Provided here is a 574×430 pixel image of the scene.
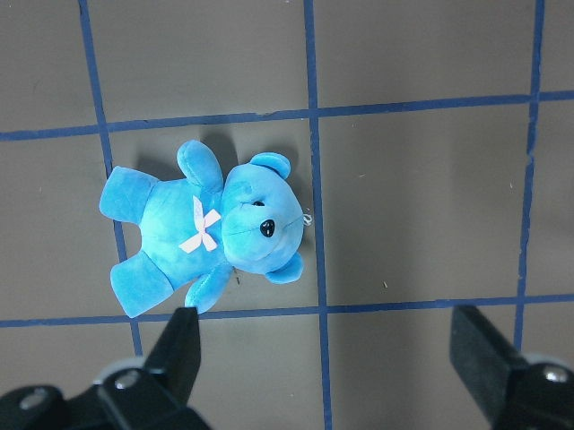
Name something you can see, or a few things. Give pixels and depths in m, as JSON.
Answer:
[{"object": "blue teddy bear", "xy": [202, 229], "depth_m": 0.424}]

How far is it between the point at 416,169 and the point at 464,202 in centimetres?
6.7

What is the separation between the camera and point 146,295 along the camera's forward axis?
428mm

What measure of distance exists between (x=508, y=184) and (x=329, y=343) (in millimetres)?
278

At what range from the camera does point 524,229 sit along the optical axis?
47.5 centimetres

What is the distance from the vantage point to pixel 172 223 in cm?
42.7

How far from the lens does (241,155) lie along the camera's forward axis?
1.535 feet

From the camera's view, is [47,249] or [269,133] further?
[47,249]

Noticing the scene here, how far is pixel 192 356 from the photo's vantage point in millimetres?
130

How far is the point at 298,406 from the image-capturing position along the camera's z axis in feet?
1.70

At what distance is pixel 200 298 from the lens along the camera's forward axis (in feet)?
1.40

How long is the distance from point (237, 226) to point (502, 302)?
32.8 cm

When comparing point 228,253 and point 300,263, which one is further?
point 300,263

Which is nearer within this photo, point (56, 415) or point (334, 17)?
point (56, 415)

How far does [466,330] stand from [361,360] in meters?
0.40

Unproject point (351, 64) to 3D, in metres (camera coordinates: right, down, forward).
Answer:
(0.065, -0.162, 0.449)

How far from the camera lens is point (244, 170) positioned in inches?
16.94

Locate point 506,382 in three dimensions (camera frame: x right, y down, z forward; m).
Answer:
(0.056, 0.043, 0.107)
